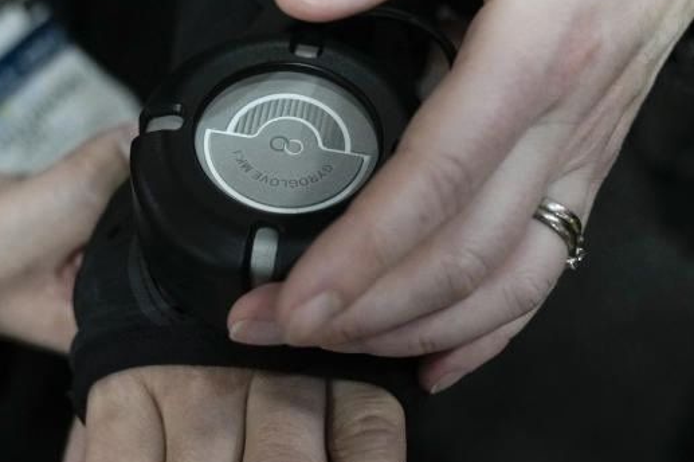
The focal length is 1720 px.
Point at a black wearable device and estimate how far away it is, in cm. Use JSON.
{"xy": [257, 160], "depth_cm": 42.2}
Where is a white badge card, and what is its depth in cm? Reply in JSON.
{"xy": [12, 100], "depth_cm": 66.7}
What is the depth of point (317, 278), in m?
0.388
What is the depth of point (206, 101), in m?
0.429
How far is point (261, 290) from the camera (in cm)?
40.4
